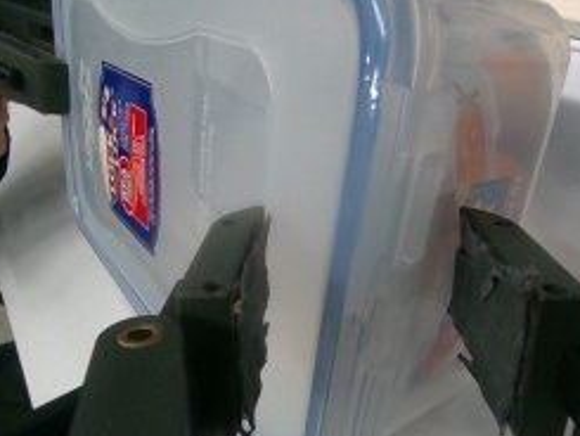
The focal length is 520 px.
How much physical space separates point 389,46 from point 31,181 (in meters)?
0.40

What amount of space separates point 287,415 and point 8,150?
29.3 centimetres

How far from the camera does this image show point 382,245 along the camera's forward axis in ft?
0.28

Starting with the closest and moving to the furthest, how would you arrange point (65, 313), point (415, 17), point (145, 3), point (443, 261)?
1. point (415, 17)
2. point (443, 261)
3. point (145, 3)
4. point (65, 313)

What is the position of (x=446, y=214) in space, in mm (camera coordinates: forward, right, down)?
(96, 29, -1)

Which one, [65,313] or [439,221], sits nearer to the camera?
[439,221]

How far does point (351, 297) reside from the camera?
8.7 centimetres

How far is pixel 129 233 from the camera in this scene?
20.6cm

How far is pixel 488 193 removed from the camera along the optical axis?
0.12 metres

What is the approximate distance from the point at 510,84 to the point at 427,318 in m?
0.05

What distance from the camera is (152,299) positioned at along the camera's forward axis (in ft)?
0.65

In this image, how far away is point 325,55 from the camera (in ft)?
0.28

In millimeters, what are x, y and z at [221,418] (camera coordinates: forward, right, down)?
(76, -10, 30)

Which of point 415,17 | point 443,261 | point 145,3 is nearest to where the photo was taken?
point 415,17

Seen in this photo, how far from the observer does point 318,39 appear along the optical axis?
0.278ft

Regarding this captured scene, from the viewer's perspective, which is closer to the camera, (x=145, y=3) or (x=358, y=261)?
(x=358, y=261)

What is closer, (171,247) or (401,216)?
(401,216)

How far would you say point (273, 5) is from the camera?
3.64 inches

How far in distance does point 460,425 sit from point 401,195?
98 millimetres

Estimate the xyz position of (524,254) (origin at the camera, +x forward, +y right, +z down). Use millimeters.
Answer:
(80, 37, 6)

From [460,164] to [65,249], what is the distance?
0.938 feet

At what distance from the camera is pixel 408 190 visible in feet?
0.28

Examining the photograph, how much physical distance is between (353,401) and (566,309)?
0.145 feet
